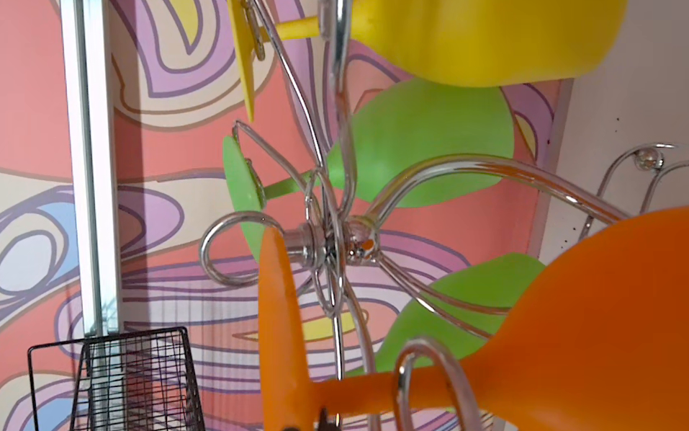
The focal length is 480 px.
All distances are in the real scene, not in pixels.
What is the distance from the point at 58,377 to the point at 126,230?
6.39 inches

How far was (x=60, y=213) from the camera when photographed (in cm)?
41.6

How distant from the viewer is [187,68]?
405mm

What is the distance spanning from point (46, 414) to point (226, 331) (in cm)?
19.3

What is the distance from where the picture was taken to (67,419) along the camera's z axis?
0.49 m

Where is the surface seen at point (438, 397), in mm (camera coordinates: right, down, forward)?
(21, 38, 117)

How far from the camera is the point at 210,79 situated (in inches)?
16.35

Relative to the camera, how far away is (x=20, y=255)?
417mm

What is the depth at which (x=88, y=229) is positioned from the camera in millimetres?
384

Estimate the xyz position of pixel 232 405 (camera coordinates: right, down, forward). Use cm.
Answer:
(-12.8, 19.7, 54.9)

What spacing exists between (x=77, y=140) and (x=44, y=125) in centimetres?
5.4

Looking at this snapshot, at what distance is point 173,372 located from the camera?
50.8cm

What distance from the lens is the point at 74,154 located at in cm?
36.2

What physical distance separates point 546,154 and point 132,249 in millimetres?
438

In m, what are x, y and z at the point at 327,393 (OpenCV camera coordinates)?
(-0.004, 0.034, 0.104)

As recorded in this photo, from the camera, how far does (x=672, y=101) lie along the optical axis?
40.0cm
